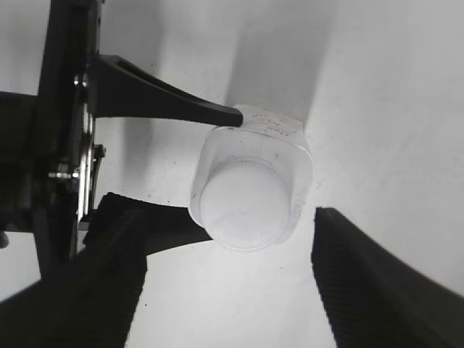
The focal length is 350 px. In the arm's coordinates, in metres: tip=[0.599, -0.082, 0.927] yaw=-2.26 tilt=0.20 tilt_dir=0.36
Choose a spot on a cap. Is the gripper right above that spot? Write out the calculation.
Cap: pixel (242, 205)
Where the gripper would land: (238, 207)
Offset right in the picture ≈ 0.002 m
Offset up in the picture ≈ 0.001 m
Picture right, in the arm's axes = (cos(yaw), sin(yaw)) = (cos(-2.26), sin(-2.26)) = (-0.636, -0.772)
Picture up, in the arm's axes = (-sin(yaw), cos(yaw)) = (0.772, -0.636)
Move = offset right × picture right + offset up × picture up = 0.002 × (-0.636, -0.772) + 0.001 × (0.772, -0.636) = (-0.001, -0.002) m
New position = tip + move = (0.599, -0.082) + (-0.001, -0.002) = (0.598, -0.084) m
Length of the move = √((-0.001)² + (-0.002)²) = 0.002 m
Lined up (within 0.02 m)? 0.002 < 0.02, so yes
